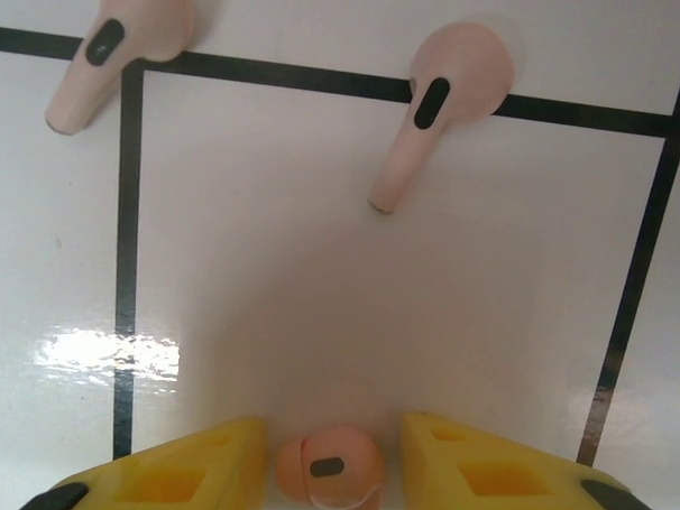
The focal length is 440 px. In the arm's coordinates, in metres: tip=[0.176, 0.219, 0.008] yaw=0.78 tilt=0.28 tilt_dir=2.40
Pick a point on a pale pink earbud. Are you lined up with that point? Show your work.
Pale pink earbud: at (328, 470)
Going straight down, the gripper lands at: (331, 437)
Error right in the picture ≈ -0.001 m
Error up in the picture ≈ 0.001 m
Picture right, in the arm's axes = (cos(yaw), sin(yaw)) = (cos(0.78), sin(0.78)) = (0.711, 0.703)
Picture up, in the arm's axes = (-sin(yaw), cos(yaw)) = (-0.703, 0.711)
Move = error right · picture right + error up · picture up = -0.001 · (0.711, 0.703) + 0.001 · (-0.703, 0.711) = (-0.001, 0.000) m
New position = tip + move = (0.176, 0.219) + (-0.001, 0.000) = (0.175, 0.219) m
Length of the move = √((-0.001)² + 0.000²) = 0.001 m
Lined up (within 0.02 m)? 0.001 < 0.02, so yes
